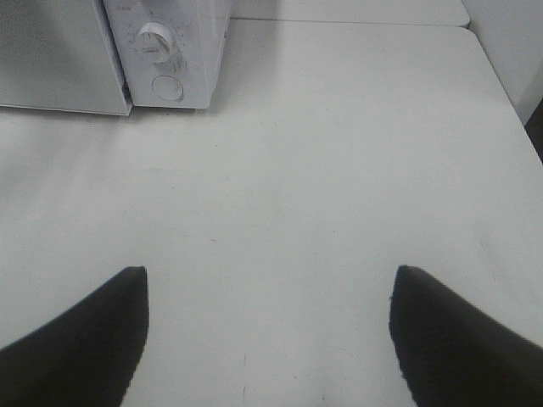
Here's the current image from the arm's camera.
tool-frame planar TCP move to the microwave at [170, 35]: left by 0.096m, up by 0.062m
